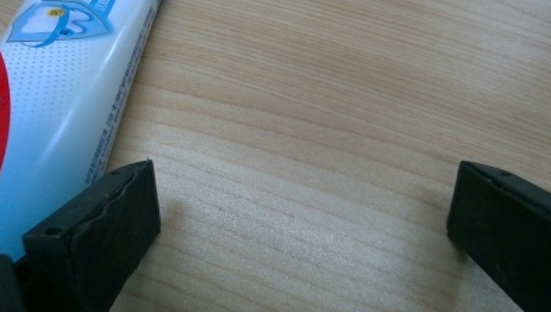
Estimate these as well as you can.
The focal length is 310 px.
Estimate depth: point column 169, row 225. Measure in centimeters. 10.0
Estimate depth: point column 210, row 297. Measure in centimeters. 9.1
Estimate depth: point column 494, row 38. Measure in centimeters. 13.6
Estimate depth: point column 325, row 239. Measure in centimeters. 9.8
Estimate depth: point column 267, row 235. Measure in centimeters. 9.9
